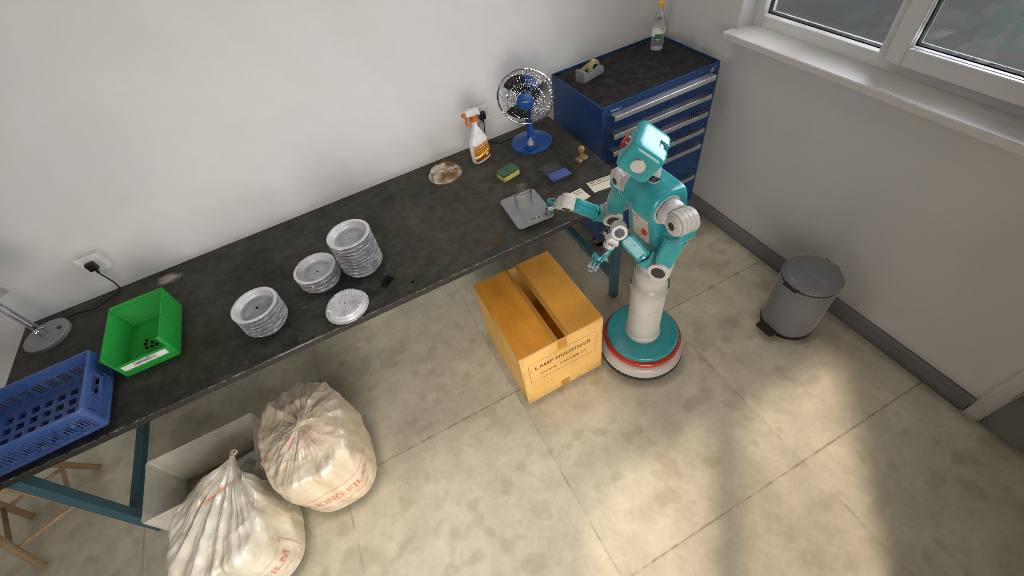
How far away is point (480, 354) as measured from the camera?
2.380 m

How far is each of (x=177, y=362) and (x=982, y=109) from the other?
9.650 feet

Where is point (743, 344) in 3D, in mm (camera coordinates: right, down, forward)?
(1165, 284, 2206)

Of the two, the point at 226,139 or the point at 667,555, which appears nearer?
the point at 667,555

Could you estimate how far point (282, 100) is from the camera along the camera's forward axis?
5.925ft

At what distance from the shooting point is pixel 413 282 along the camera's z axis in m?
1.751

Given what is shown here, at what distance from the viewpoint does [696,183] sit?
108.69 inches

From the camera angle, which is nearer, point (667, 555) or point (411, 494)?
point (667, 555)

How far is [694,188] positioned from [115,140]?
9.488 ft

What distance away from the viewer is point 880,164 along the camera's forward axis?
1746 millimetres

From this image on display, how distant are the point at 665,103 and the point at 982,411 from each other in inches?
73.19

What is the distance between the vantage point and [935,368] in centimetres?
190.1

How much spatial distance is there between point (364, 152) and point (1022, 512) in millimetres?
3027

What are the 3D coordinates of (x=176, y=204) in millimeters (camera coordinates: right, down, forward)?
(-1439, -358, 1881)

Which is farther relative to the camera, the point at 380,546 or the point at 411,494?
the point at 411,494

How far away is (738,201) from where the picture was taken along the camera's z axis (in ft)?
8.231

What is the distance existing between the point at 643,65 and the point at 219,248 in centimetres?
223.8

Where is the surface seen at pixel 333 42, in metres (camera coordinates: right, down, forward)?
(-0.714, -0.982, 1.754)

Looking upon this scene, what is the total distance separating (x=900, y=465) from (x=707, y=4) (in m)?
2.218

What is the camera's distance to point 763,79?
6.699 ft

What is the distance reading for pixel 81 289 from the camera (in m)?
1.931
